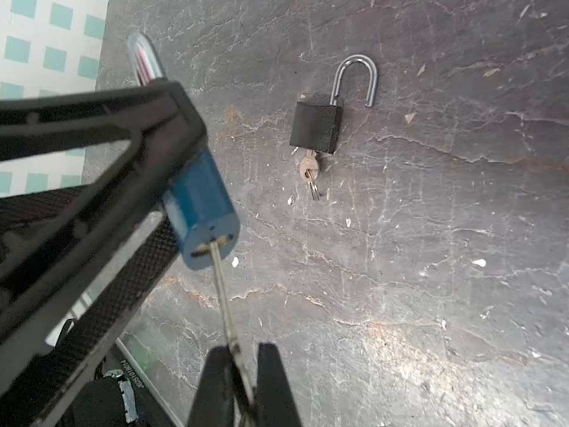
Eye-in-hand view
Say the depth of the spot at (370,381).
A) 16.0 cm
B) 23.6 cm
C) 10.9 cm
B
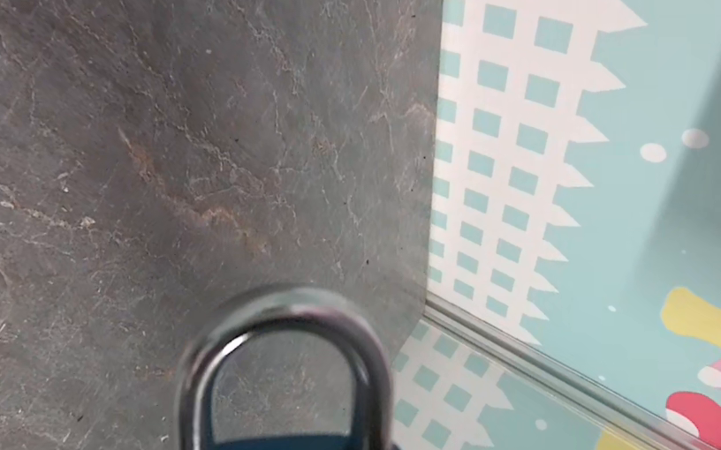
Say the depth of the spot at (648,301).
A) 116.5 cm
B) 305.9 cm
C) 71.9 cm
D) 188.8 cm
C
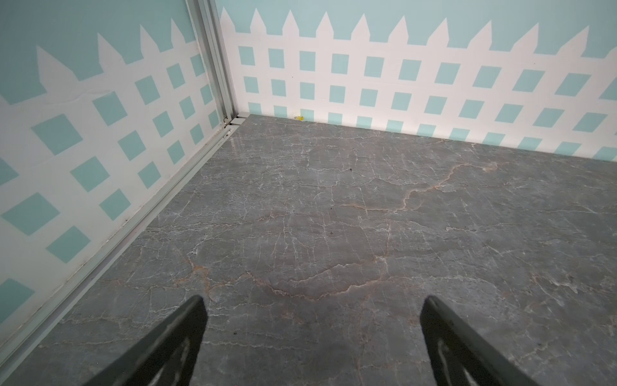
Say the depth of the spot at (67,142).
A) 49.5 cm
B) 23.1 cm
B
